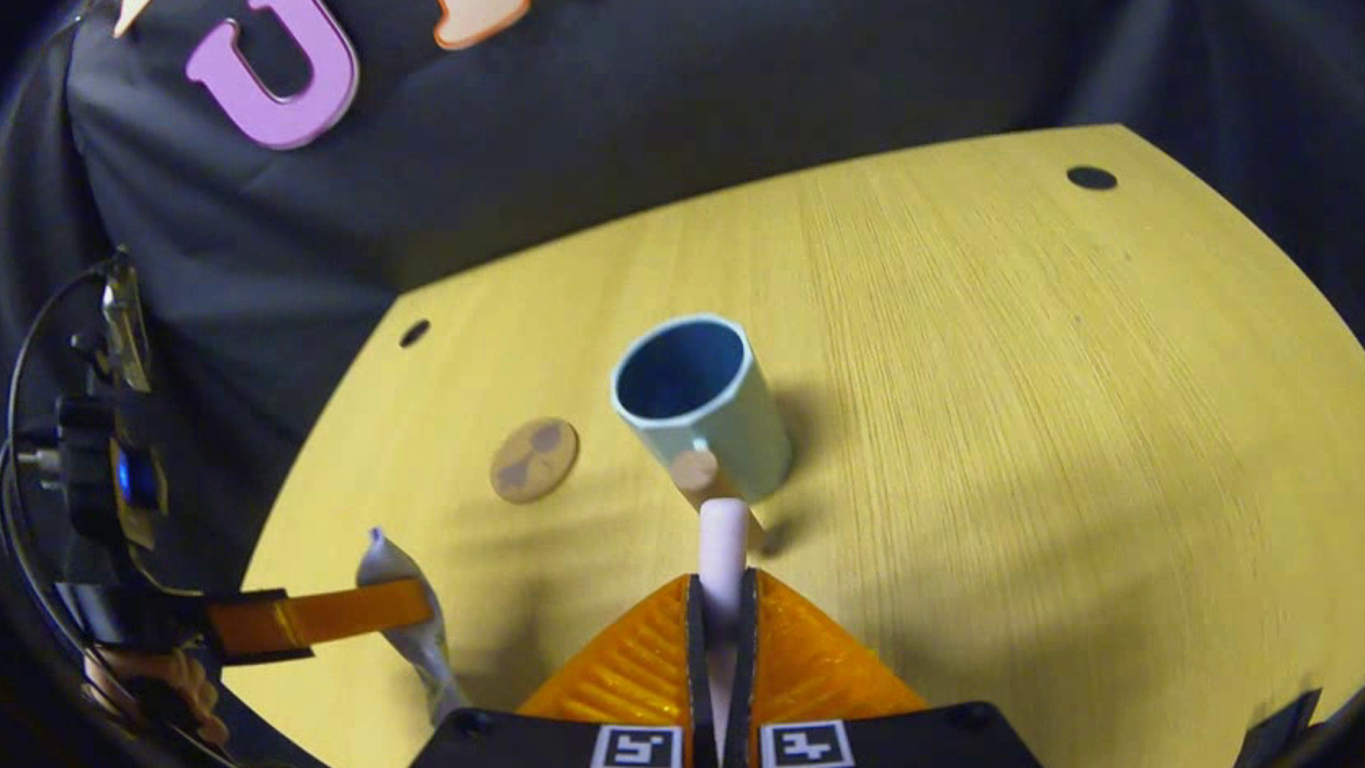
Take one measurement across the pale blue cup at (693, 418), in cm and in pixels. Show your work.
Actual size ~ 6.4 cm
Endpoints: (643, 441), (766, 387)
Apparent size = sqrt((766 - 643)**2 + (441 - 387)**2) = 134 px
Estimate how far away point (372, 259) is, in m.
0.665
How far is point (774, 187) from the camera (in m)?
0.587
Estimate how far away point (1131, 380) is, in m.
0.246
